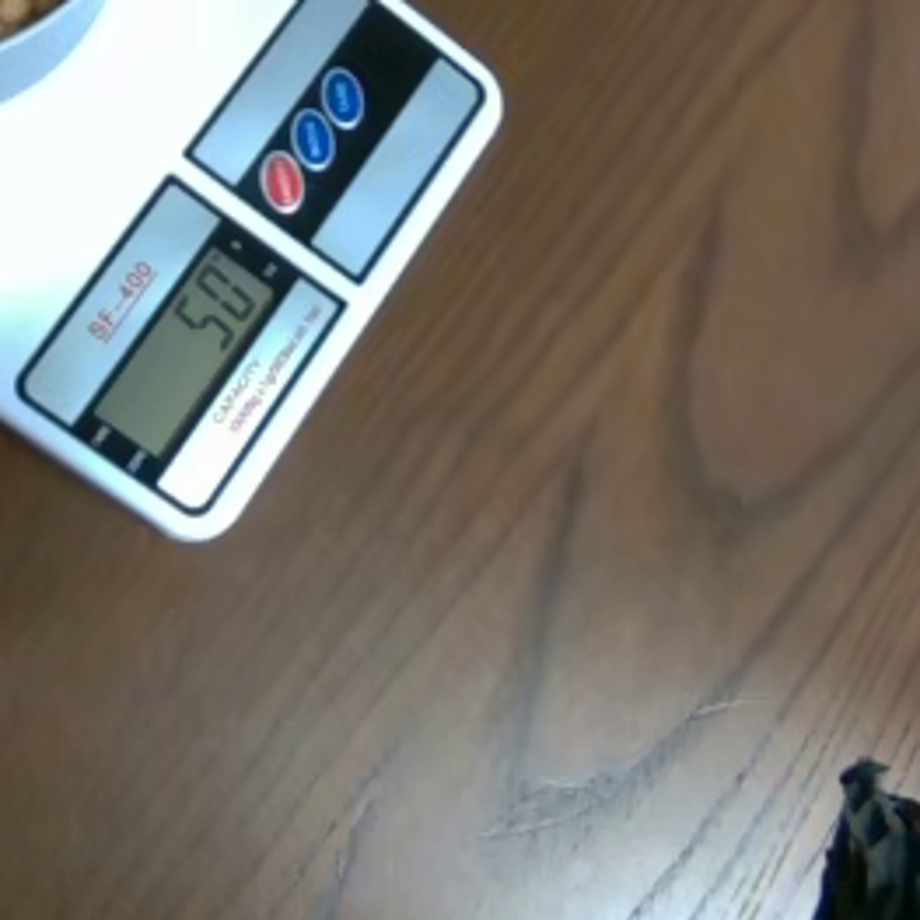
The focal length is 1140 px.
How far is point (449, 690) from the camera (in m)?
0.292
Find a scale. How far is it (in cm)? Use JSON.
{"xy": [120, 246], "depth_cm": 27.7}
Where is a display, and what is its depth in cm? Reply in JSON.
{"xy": [204, 327], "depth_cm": 28.1}
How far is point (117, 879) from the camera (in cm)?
27.3
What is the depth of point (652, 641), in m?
0.303
